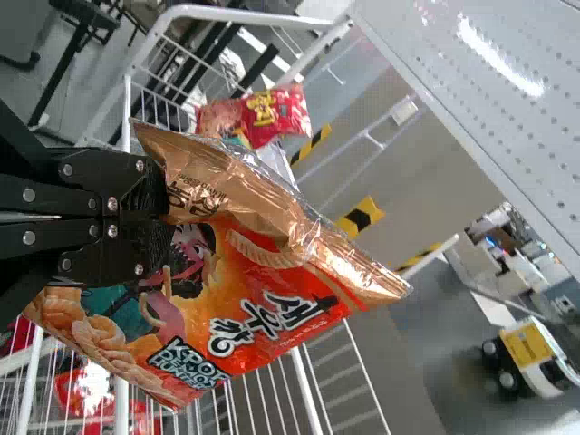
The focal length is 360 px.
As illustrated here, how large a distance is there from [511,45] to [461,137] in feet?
0.41

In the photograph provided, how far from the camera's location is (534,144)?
1.226 feet

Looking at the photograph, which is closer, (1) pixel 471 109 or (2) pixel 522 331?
(1) pixel 471 109

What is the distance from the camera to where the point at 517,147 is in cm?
38.5

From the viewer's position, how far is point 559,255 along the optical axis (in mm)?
327

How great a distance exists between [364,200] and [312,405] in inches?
54.96

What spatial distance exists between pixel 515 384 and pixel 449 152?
3259mm

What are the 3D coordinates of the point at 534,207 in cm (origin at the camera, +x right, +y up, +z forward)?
(24.1, 0.8, 35.6)

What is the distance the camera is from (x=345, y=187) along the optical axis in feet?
6.32

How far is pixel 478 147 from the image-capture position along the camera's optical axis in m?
0.41

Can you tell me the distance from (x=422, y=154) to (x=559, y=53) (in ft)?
4.25

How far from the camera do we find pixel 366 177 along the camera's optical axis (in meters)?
1.84

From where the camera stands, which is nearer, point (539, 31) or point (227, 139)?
point (539, 31)

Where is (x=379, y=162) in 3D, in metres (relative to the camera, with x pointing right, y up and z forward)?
(0.430, 0.266, 1.803)

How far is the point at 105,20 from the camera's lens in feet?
1.66

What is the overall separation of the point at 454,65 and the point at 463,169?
1316mm

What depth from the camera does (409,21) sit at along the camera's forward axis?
553mm

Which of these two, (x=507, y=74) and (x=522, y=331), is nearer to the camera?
(x=507, y=74)

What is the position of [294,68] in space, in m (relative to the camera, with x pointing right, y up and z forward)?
(0.002, 0.303, 0.732)

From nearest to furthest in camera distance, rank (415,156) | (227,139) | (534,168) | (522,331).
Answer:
(534,168) < (227,139) < (415,156) < (522,331)

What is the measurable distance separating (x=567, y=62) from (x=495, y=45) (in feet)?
0.30

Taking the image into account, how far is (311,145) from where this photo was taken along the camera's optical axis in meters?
2.22

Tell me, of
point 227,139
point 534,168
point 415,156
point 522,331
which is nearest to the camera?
point 534,168
